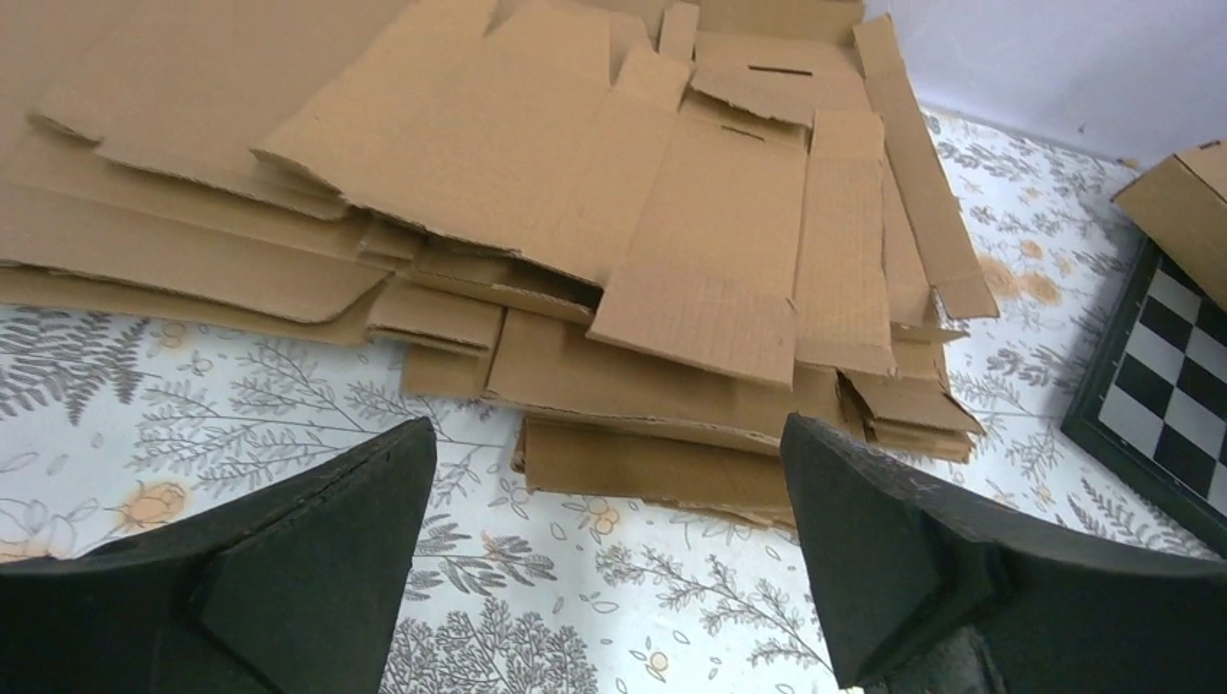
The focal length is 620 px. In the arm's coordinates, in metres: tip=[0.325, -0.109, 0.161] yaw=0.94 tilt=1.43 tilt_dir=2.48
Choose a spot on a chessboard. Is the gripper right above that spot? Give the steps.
Chessboard: pixel (1148, 411)
Where the gripper would land: (531, 571)
Error right in the picture ≈ 0.369 m
Error up in the picture ≈ 0.107 m
Picture right, in the arm's axes = (cos(yaw), sin(yaw)) = (cos(0.94), sin(0.94)) = (0.590, 0.808)
Picture up, in the arm's axes = (-sin(yaw), cos(yaw)) = (-0.808, 0.590)
Move = error right × picture right + error up × picture up = 0.369 × (0.590, 0.808) + 0.107 × (-0.808, 0.590) = (0.131, 0.361) m
Goal = tip + move = (0.325, -0.109) + (0.131, 0.361) = (0.456, 0.252) m
Length of the move = √(0.131² + 0.361²) = 0.384 m
Lined up (within 0.02 m)? 0.384 ≥ 0.02, so no
